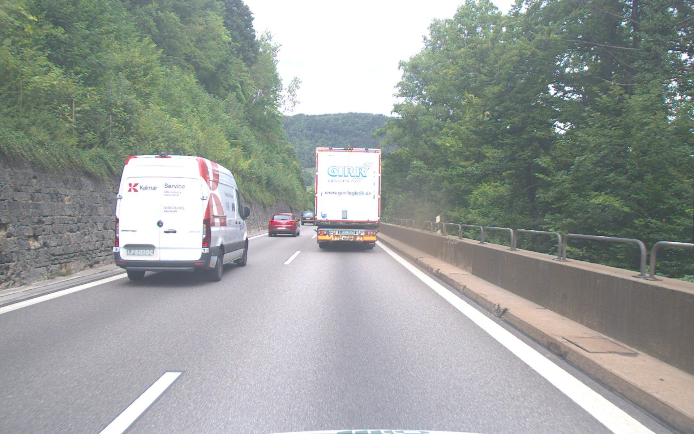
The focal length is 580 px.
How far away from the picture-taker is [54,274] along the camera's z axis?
12.3m

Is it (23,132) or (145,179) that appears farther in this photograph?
(23,132)

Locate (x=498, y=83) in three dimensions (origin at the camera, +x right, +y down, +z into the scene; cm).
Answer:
(640, -547, 2569)

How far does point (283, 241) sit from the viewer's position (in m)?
30.3

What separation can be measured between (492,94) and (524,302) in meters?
16.2

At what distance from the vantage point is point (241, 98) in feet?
204

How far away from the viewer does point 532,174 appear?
83.1 ft

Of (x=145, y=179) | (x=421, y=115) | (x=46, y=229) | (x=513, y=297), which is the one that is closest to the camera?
(x=513, y=297)

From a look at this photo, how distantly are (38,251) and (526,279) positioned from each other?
966 cm

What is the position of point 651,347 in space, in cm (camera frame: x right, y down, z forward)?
(307, 132, 600)

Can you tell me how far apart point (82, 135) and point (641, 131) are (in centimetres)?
1799

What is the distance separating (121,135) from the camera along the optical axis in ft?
58.1

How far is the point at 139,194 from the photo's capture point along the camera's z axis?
10760 mm

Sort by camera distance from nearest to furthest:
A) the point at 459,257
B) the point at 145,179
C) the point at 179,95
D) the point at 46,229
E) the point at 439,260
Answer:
1. the point at 145,179
2. the point at 46,229
3. the point at 459,257
4. the point at 439,260
5. the point at 179,95

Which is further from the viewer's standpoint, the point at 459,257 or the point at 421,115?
the point at 421,115

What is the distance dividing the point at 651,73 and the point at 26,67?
18.9m

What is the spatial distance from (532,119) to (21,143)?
58.8 feet

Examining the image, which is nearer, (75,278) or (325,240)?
(75,278)

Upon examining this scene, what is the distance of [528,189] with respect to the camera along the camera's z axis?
1094 inches

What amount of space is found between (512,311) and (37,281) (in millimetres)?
9107

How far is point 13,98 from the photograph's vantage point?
12.9 metres

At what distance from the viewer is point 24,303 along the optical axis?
9.27 meters

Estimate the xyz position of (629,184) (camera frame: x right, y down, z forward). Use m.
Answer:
(8.16, -0.80, 17.20)
